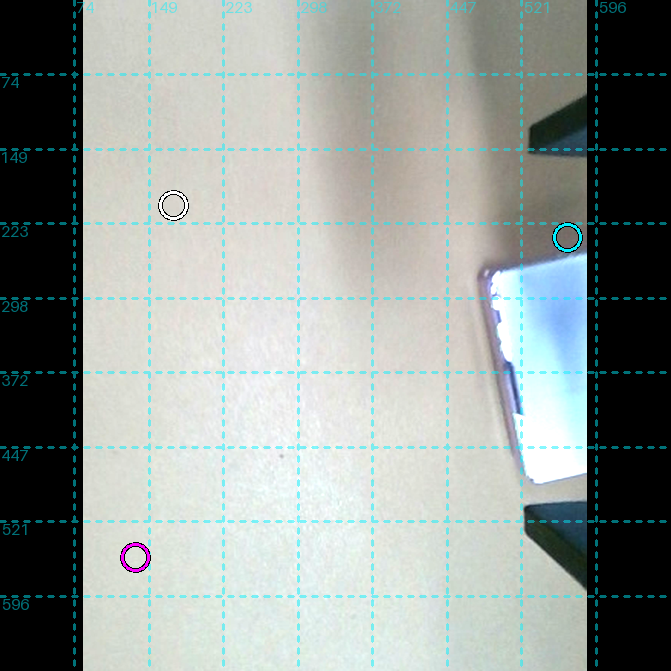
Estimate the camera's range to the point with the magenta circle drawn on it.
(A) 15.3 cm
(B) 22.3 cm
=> (B)
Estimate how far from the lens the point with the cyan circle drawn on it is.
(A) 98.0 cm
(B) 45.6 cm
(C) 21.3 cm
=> (C)
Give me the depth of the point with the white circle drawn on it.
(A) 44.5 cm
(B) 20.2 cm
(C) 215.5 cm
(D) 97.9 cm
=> (B)
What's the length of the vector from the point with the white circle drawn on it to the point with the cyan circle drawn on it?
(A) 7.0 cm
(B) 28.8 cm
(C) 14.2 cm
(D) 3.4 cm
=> (C)
